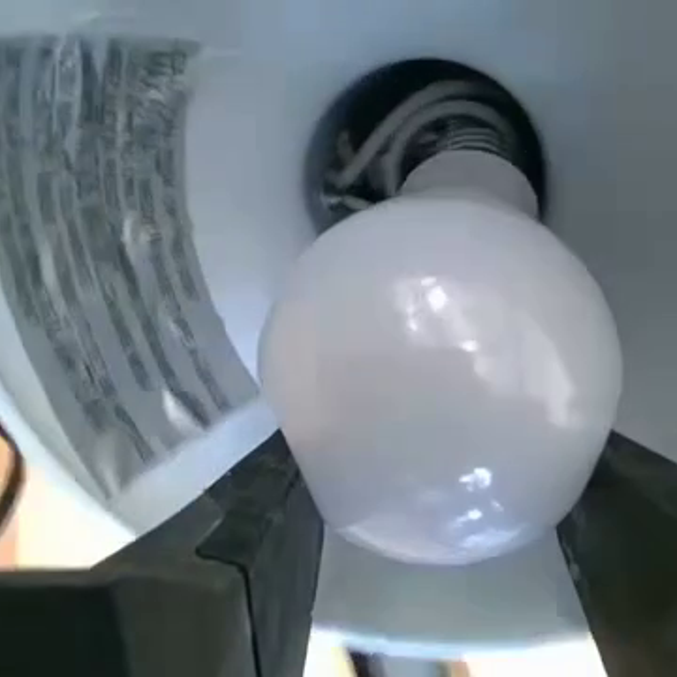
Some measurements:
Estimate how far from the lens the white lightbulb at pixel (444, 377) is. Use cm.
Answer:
7.2
